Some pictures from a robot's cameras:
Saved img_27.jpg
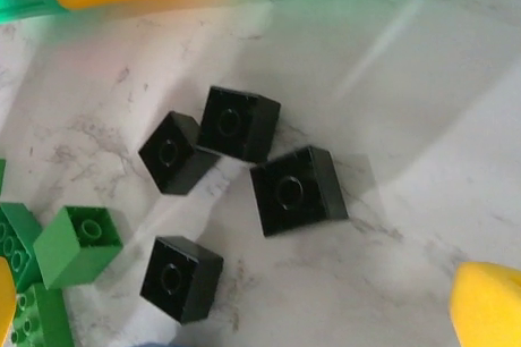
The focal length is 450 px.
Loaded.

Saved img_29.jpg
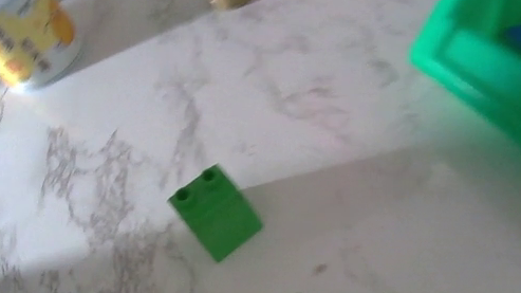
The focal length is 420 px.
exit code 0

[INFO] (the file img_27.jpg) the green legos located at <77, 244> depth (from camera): 249mm
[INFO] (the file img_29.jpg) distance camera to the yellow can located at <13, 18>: 286mm
